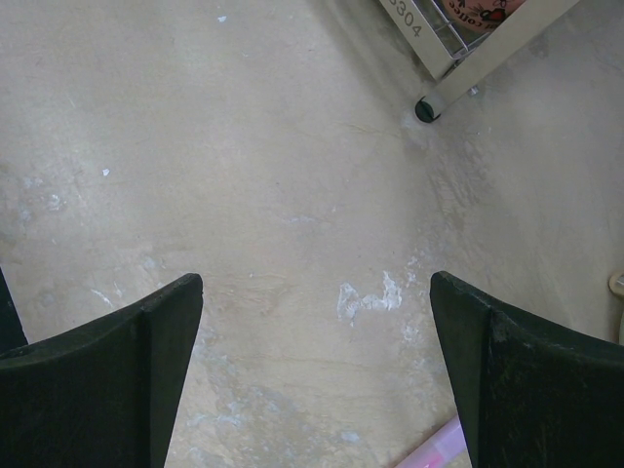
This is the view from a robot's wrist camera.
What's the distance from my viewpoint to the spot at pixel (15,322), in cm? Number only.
29.2
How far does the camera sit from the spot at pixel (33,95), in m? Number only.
0.305
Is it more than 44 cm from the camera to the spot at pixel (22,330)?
nope
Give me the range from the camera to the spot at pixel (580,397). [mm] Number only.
64
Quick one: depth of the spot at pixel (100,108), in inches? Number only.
12.3
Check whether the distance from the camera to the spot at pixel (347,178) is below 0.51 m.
yep
